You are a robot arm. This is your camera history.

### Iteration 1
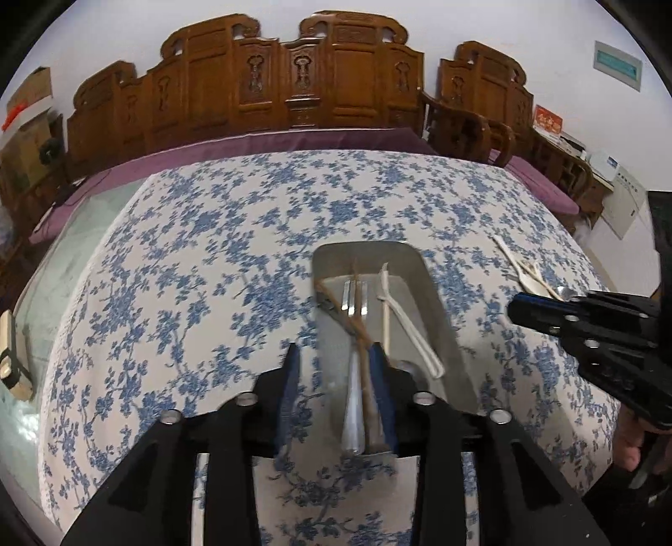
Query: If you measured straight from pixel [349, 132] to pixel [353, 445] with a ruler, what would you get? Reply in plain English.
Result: distance from pixel [349, 132] to pixel [353, 445] is roughly 114.0cm
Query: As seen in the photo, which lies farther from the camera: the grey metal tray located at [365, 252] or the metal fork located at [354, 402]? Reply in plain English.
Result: Looking at the grey metal tray located at [365, 252] and the metal fork located at [354, 402], the one further back is the grey metal tray.
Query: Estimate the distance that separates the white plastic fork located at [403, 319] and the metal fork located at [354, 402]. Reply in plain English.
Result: Taking depth into account, the white plastic fork located at [403, 319] and the metal fork located at [354, 402] are 10.5cm apart.

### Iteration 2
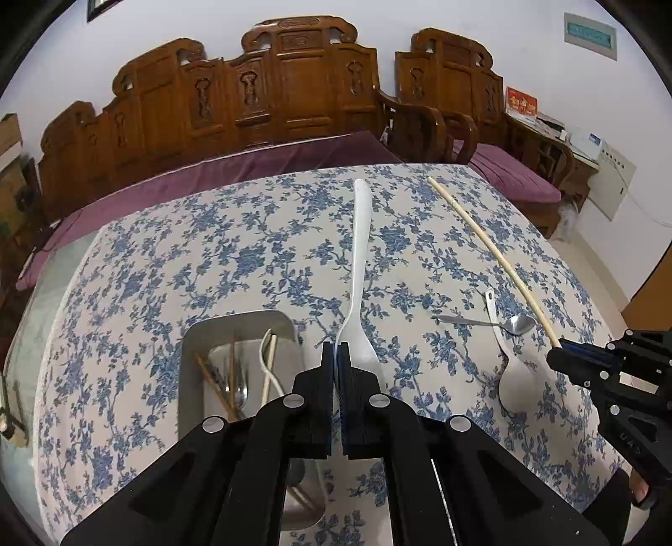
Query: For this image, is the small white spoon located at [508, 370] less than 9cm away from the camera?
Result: nope
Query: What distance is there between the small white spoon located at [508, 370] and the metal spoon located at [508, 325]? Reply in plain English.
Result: Going straight from the small white spoon located at [508, 370] to the metal spoon located at [508, 325] covers 7.8cm.
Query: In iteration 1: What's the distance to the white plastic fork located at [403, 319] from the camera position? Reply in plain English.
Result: The camera sees the white plastic fork located at [403, 319] at a depth of 27.2cm.
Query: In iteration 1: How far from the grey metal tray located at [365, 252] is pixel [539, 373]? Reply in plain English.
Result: The straight-line distance between pixel [539, 373] and the grey metal tray located at [365, 252] is 27.0cm.

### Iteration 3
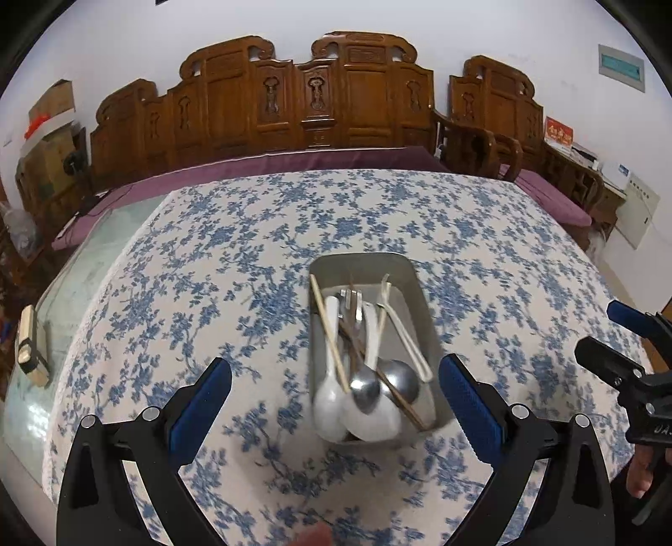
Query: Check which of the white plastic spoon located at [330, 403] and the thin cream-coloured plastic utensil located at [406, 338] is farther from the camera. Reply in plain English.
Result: Comparing the white plastic spoon located at [330, 403] with the thin cream-coloured plastic utensil located at [406, 338], the object at greater depth is the thin cream-coloured plastic utensil.
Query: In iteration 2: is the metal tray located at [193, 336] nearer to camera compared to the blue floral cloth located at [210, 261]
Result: yep
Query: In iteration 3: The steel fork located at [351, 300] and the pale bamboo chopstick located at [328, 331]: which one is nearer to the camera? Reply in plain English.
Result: In the comparison between the steel fork located at [351, 300] and the pale bamboo chopstick located at [328, 331], the closer to the camera is the pale bamboo chopstick.

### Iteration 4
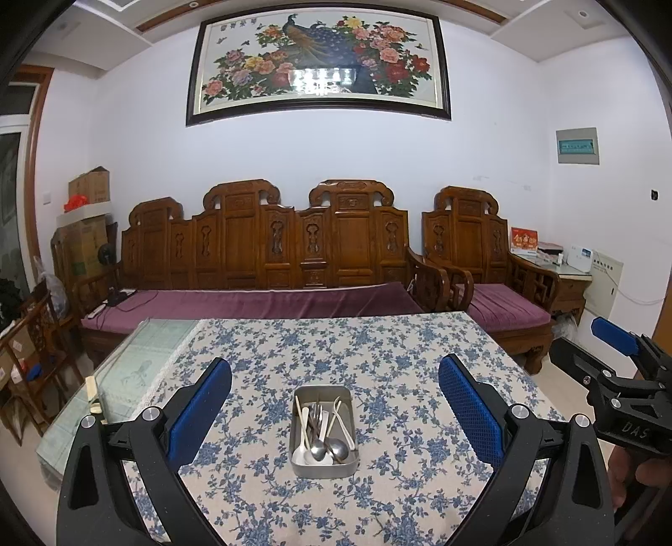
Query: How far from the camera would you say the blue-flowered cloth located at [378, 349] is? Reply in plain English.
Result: The camera is separated from the blue-flowered cloth located at [378, 349] by 76.3cm.
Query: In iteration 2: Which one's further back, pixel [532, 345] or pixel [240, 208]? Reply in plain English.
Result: From the camera's viewpoint, the farther of pixel [532, 345] and pixel [240, 208] is pixel [240, 208].
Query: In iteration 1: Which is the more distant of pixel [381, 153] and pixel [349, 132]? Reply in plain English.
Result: Of the pair pixel [381, 153] and pixel [349, 132], the one farther out is pixel [349, 132].
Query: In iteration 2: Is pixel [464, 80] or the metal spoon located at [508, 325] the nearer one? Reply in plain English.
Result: Comparing pixel [464, 80] with the metal spoon located at [508, 325], the nearer to the camera is the metal spoon located at [508, 325].
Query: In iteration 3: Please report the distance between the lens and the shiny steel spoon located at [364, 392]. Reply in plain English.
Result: The range from the camera to the shiny steel spoon located at [364, 392] is 22.3cm.
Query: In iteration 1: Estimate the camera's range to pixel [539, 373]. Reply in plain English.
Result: The range from the camera to pixel [539, 373] is 23.2cm.
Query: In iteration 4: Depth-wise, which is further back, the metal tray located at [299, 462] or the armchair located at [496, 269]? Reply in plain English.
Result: Looking at the metal tray located at [299, 462] and the armchair located at [496, 269], the one further back is the armchair.
